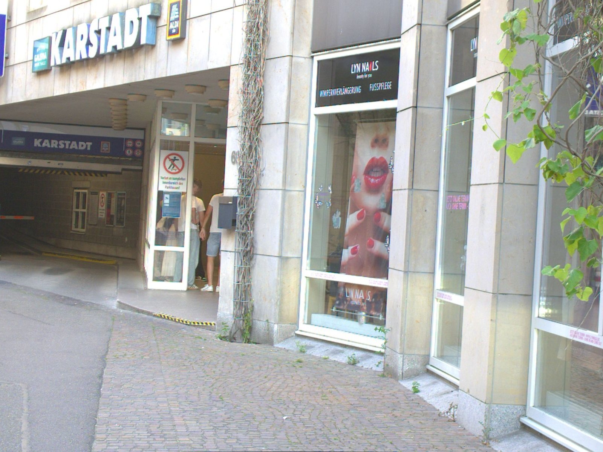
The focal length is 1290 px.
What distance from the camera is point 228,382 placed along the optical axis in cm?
1131

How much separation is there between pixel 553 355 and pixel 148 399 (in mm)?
3272

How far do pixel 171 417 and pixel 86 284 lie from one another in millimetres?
14213

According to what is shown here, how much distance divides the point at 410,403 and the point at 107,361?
338 centimetres

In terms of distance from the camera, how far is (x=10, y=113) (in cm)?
2666

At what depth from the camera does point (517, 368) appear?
8762 mm

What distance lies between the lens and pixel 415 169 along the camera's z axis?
38.6 ft

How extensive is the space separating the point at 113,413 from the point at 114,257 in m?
22.8

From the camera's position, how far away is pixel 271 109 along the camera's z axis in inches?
583

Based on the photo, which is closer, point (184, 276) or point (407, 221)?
point (407, 221)

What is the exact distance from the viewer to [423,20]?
11710 millimetres

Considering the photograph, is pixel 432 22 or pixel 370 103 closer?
pixel 432 22

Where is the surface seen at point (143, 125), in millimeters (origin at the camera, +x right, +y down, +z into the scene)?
(-3399, -2158, 27762)

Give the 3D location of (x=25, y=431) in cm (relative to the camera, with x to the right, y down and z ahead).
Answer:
(-188, 139, 876)

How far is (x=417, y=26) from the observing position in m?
12.1

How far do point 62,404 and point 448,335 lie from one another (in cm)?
358

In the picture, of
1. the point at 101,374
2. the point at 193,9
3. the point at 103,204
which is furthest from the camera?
the point at 103,204

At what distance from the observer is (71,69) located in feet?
70.1

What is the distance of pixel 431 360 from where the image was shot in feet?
38.6

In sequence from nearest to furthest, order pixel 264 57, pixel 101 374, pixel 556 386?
pixel 556 386 < pixel 101 374 < pixel 264 57

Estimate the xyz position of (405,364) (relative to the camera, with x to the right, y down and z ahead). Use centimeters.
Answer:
(95, 126, 1184)

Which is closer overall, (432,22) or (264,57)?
(432,22)

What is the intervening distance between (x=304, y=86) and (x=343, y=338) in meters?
2.83
